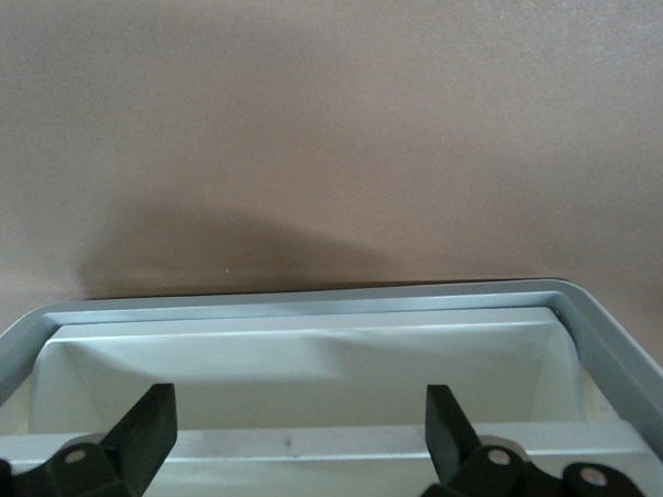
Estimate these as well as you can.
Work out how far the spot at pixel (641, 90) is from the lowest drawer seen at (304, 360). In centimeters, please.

18 cm

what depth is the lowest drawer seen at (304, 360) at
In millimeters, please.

209 mm

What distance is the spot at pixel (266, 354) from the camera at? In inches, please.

8 in

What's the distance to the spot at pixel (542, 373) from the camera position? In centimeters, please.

21 cm

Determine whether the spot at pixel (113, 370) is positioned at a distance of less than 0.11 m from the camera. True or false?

false

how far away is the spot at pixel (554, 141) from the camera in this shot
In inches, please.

7 in

